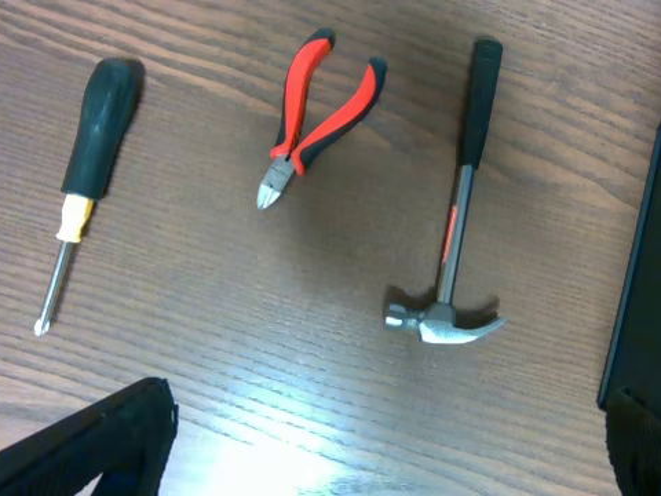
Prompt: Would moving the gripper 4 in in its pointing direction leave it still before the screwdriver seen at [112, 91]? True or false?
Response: True

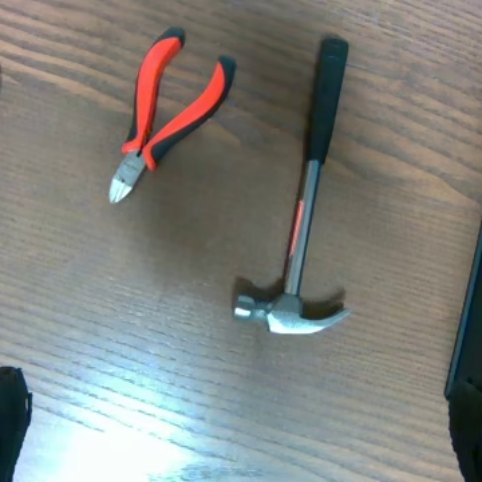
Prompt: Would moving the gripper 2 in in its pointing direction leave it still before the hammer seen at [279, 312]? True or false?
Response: True

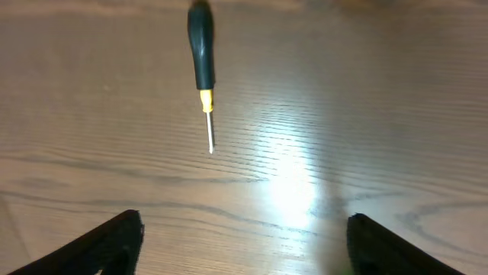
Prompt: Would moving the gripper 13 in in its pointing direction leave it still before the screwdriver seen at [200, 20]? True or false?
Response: False

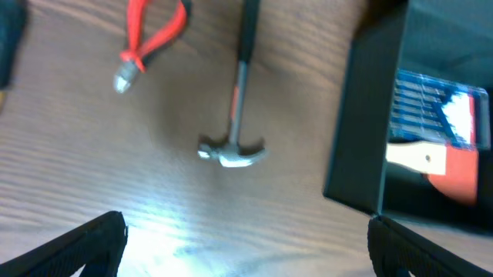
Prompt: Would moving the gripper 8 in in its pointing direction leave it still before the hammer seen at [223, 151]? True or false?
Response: False

